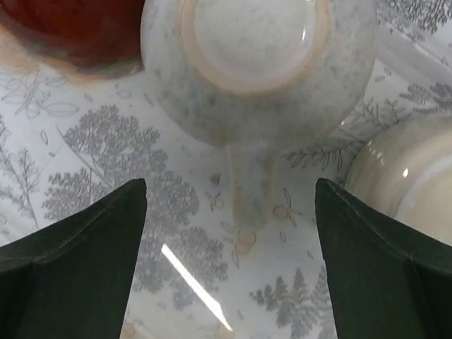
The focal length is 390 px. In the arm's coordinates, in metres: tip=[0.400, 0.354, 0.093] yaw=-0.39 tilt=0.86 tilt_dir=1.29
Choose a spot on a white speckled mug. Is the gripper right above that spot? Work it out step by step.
White speckled mug: at (258, 21)
Spot straight below the gripper: (230, 185)
Gap right in the picture ≈ 0.011 m
Gap up in the picture ≈ 0.057 m
Picture right, in the arm's axes = (cos(yaw), sin(yaw)) = (cos(-0.39), sin(-0.39)) = (0.925, -0.380)
Picture up, in the arm's axes = (-sin(yaw), cos(yaw)) = (0.380, 0.925)
Move = gap right · picture right + gap up · picture up = 0.011 · (0.925, -0.380) + 0.057 · (0.380, 0.925) = (0.032, 0.049) m
Target = tip + move = (0.400, 0.354) + (0.032, 0.049) = (0.432, 0.403) m
Length of the move = √(0.032² + 0.049²) = 0.059 m
Lined up (within 0.02 m)? 0.059 ≥ 0.02, so no
